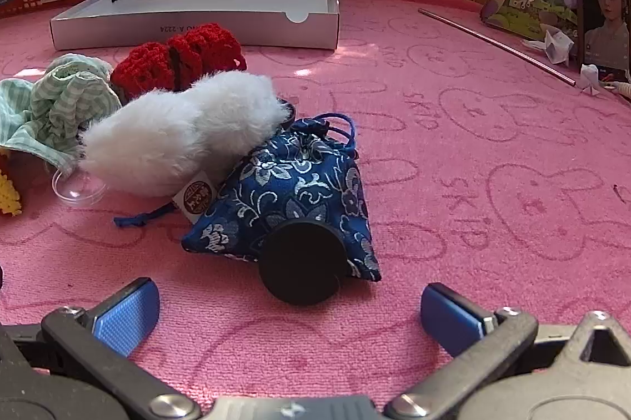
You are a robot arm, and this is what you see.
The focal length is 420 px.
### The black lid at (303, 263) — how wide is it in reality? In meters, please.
0.032 m

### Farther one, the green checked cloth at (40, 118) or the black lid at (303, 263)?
The green checked cloth

